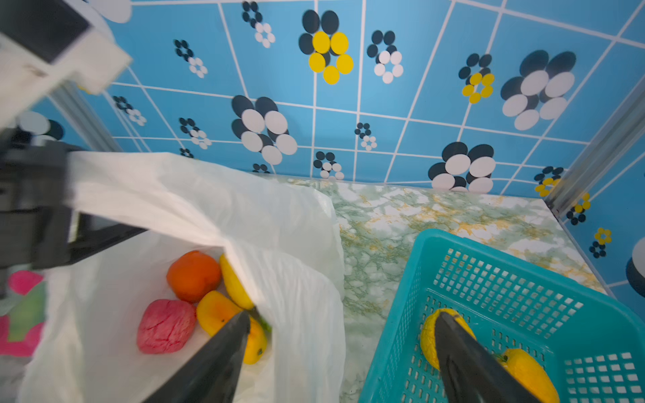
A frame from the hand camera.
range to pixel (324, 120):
52 cm
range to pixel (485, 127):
47 cm
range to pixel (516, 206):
52 cm
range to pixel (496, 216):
50 cm
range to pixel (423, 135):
51 cm
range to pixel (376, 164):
57 cm
